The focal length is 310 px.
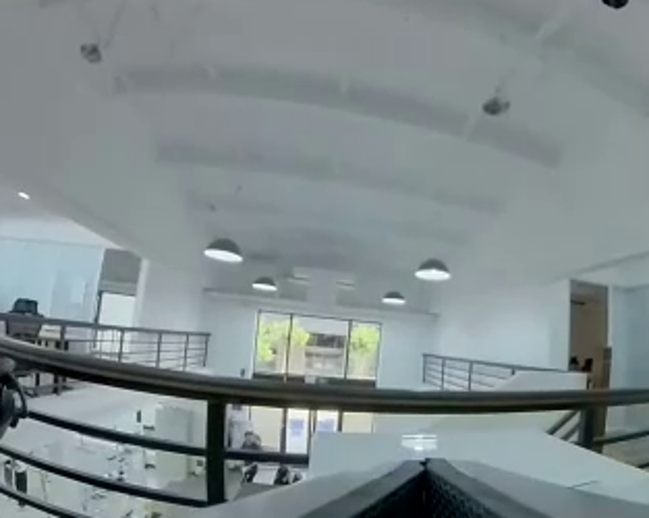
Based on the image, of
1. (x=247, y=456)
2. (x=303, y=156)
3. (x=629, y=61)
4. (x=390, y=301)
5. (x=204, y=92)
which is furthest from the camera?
(x=390, y=301)

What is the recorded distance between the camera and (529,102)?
9.099ft

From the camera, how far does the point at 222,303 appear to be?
289.36 inches

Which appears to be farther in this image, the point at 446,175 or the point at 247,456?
the point at 446,175

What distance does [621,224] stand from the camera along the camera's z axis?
2.28 m

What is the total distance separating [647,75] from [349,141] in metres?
3.56

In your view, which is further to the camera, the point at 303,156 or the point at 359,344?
the point at 359,344

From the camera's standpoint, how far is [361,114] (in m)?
3.55

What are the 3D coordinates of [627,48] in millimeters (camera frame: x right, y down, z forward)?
(2372, -1993, 1663)

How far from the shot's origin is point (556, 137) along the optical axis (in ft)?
10.15

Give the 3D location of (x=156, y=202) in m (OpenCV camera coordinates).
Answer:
(-2.711, -0.934, 5.136)

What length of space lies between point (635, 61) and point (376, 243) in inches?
212.49

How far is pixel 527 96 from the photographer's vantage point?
2712 millimetres

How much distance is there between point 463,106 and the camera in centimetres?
320.1

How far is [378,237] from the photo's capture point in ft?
21.06

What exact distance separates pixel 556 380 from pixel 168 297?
6.36 m

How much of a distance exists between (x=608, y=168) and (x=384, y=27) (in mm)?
2779

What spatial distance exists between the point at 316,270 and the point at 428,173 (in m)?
3.63

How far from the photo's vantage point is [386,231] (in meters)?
6.12

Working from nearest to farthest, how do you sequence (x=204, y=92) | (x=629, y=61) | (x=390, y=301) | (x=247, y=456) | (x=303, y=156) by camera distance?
(x=247, y=456), (x=629, y=61), (x=204, y=92), (x=303, y=156), (x=390, y=301)

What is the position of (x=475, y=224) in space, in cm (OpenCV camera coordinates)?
(271.9, -69.5, 531.6)

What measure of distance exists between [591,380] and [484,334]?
276.6cm

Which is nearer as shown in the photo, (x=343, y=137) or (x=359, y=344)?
(x=343, y=137)
